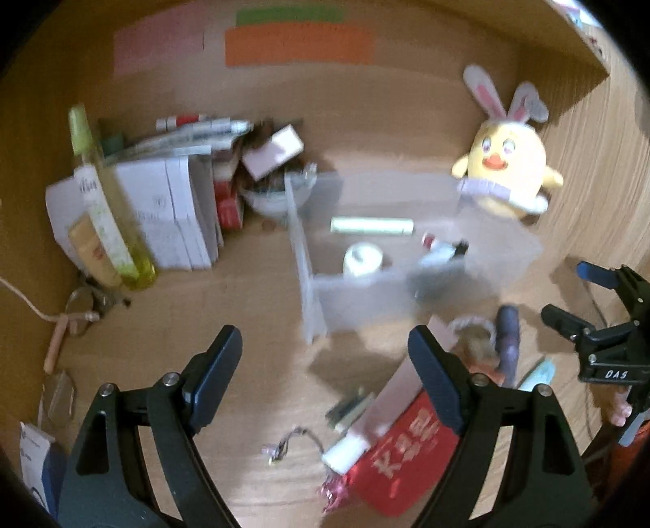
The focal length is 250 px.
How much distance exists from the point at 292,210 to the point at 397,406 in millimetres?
179

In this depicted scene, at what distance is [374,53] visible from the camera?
0.264 metres

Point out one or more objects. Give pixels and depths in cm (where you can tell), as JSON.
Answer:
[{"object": "white roll", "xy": [363, 258], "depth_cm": 24.5}, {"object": "pale green tube", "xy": [372, 226], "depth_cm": 30.7}, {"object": "red packet", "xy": [406, 459], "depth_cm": 12.6}, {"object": "small dark bottle", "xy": [442, 252], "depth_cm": 25.9}, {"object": "tall green bottle", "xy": [106, 211]}, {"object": "clear plastic bin", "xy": [313, 284]}]

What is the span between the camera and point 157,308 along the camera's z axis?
0.730 feet

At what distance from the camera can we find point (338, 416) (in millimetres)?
140

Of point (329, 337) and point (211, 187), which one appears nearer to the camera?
point (329, 337)

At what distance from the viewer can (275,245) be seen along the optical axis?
301 mm

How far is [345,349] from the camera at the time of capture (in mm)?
203

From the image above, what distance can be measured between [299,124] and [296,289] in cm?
24.3

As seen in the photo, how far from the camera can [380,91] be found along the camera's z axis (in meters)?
0.310

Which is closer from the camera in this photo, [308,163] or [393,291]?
[393,291]

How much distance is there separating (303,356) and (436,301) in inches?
5.10

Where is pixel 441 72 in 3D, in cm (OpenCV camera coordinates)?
(19.4, -31.4, 28.9)

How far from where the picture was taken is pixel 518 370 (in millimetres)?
173

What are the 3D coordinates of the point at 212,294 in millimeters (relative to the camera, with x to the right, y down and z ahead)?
(-117, 33, 241)

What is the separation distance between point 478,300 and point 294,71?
375mm

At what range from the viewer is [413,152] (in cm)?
39.1

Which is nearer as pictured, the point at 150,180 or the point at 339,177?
the point at 150,180
